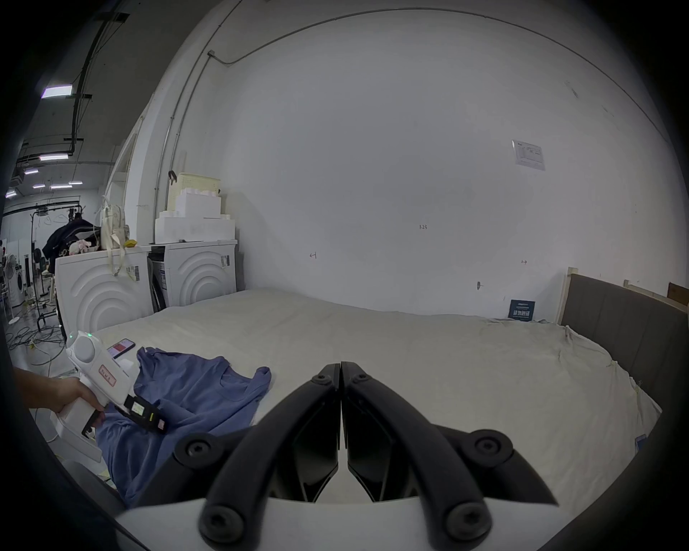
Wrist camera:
Range to the point at (287, 295)?
A) 49.6 in B) 22.2 in C) 33.2 in D) 74.1 in
Answer:
A
Tell me how much more distant the point at (275, 119) is than the point at (319, 397).
A) 154.4 in B) 102.5 in C) 45.1 in D) 68.0 in
Answer:
C
If you stretched a string from the point at (319, 397) straight to the point at (287, 295), how long would it be?
A) 32.1 in B) 74.5 in C) 48.9 in
Answer:
C
Hey, which is nearer the camera, the point at (376, 197) or the point at (190, 168)?
A) the point at (190, 168) B) the point at (376, 197)
Answer:
B
Which is further into the scene, the point at (451, 302) or the point at (242, 331)?
A) the point at (451, 302) B) the point at (242, 331)
Answer:
A
